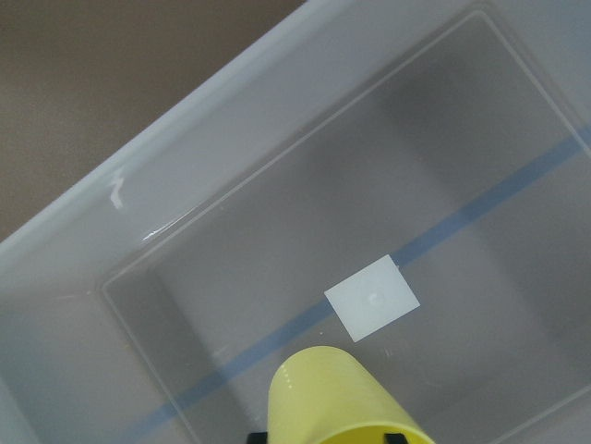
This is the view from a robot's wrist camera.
<question>i need the depth for the point at (92, 220)
Report lengths in metres.</question>
<answer>0.204</answer>
<question>Verify: the point at (536, 388) has smaller depth from the camera than the point at (184, 38).</question>
<answer>Yes</answer>
<question>Which one's nearer, the point at (351, 25) or the point at (304, 252)?</question>
<answer>point at (351, 25)</answer>
<question>From this vantage point, how far off is the point at (474, 223)? Report lengths in metres.</question>
<answer>0.245</answer>
<question>depth from camera for the point at (514, 64)
Report lengths in metres.</question>
<answer>0.242</answer>
